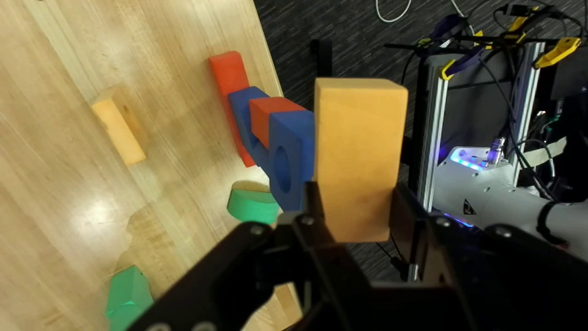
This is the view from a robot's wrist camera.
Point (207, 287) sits 8.9 centimeters from the camera.
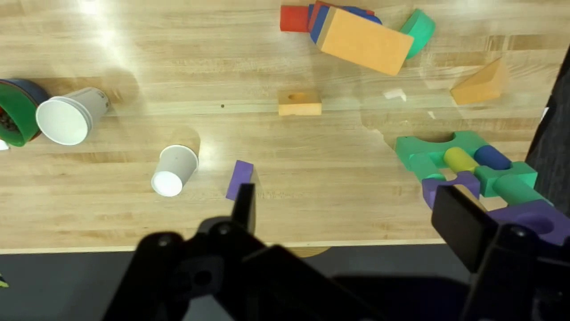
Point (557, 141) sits 178.2 centimeters from the camera.
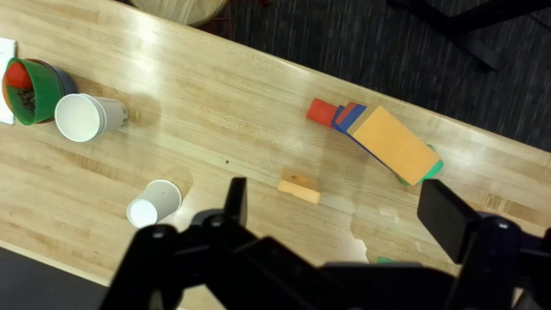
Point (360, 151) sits 60.7 centimeters from the camera.
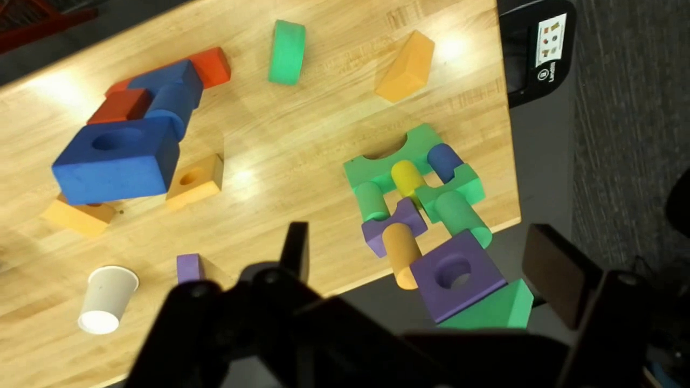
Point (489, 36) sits 57.9 centimeters from the camera.
